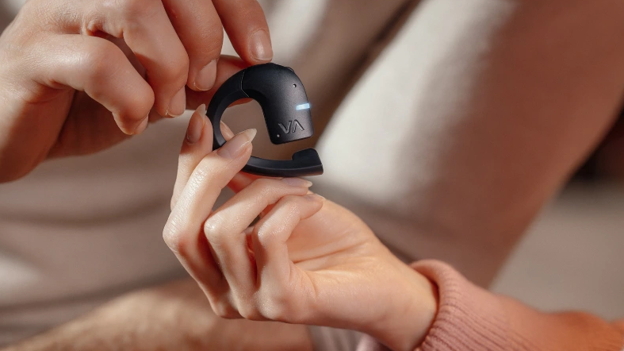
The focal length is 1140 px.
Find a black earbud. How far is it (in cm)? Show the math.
Location: (275, 114)
Opposite edges: (241, 71), (309, 175)
Apparent size = sqrt((309 - 241)^2 + (175 - 71)^2) = 124 px
True size: about 6.2 cm
Depth = focal length * true size / apparent size = 1140 * 6.2 / 124 = 57.0 cm
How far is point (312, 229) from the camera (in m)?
0.604
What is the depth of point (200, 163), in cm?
54.2
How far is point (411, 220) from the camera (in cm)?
75.4
